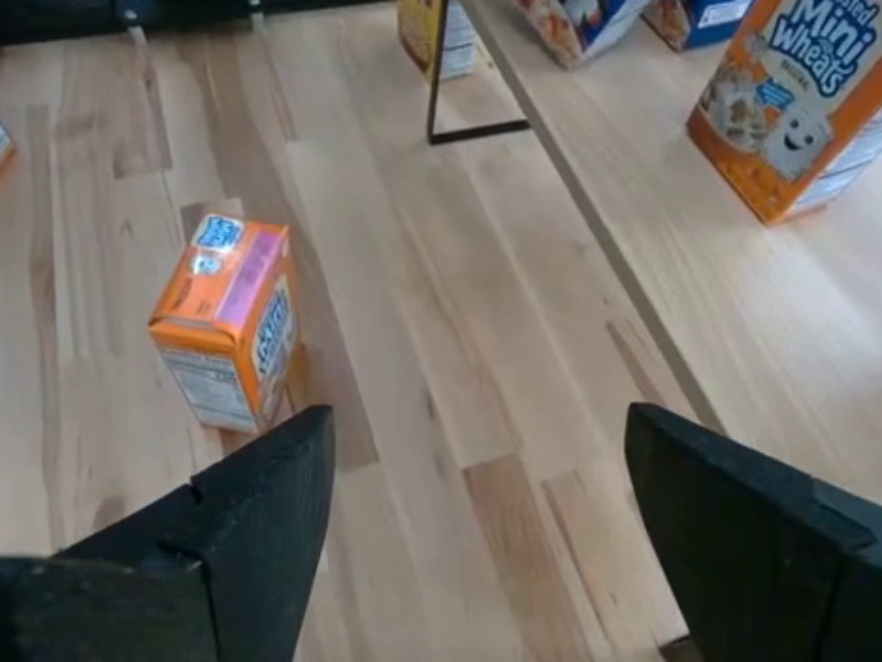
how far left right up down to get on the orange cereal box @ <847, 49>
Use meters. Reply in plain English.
Move 0.150 m to the right and 0.073 m up to align with the orange cereal box @ <847, 49>.
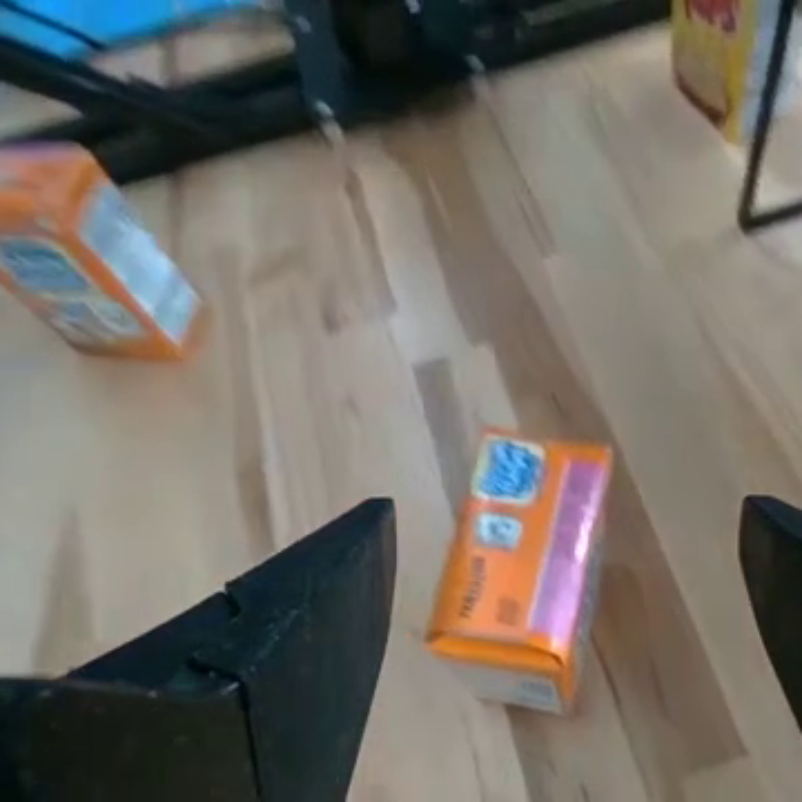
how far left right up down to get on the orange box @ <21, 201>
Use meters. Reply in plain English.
Move 0.231 m to the left and 0.027 m up to align with the orange box @ <21, 201>.
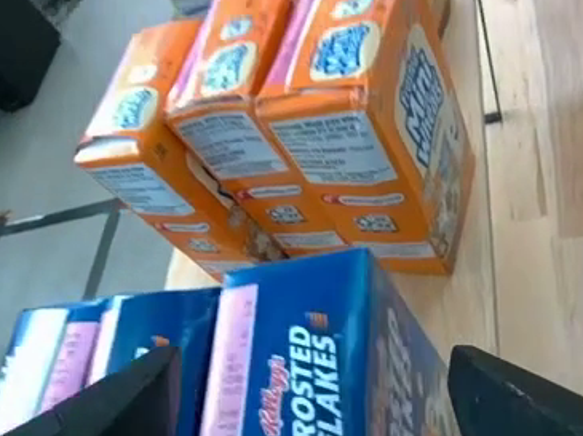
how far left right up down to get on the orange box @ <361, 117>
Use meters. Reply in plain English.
Move 0.016 m to the right and 0.048 m up to align with the orange box @ <361, 117>.
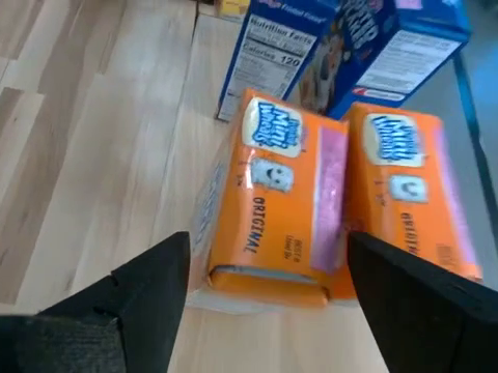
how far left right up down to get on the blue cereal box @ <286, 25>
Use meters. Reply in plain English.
Move 0.012 m to the right and 0.073 m up to align with the blue cereal box @ <286, 25>.
